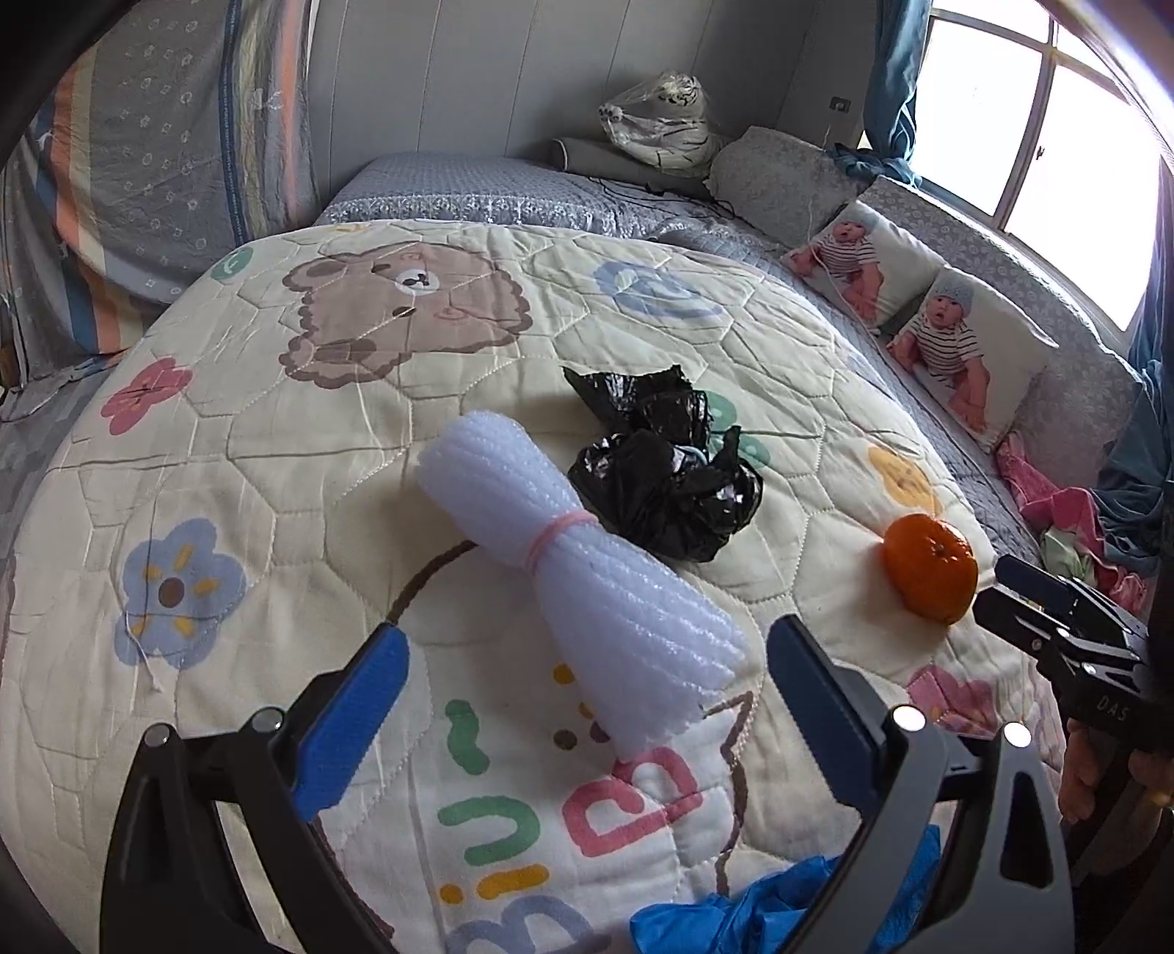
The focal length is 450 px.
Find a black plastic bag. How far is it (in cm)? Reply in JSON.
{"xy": [650, 478], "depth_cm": 17.8}
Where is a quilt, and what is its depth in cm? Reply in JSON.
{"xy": [230, 518], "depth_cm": 15.8}
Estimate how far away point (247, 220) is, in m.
0.982
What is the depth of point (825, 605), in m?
0.190
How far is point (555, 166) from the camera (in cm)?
150.9
